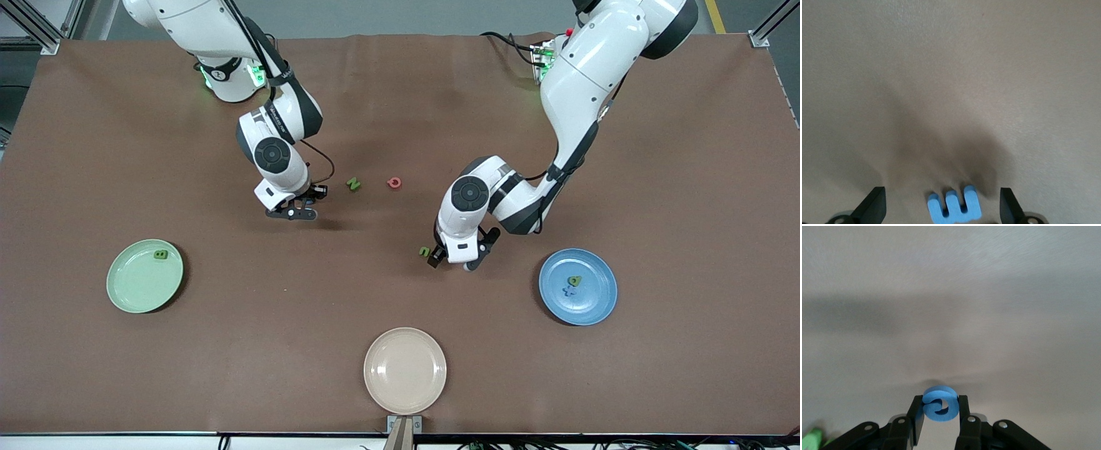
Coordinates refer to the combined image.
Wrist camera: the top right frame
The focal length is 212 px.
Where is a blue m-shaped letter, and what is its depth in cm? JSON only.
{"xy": [954, 208], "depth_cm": 15.2}
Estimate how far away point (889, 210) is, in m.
0.157
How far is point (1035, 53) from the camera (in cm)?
13.8
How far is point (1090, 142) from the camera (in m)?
0.151
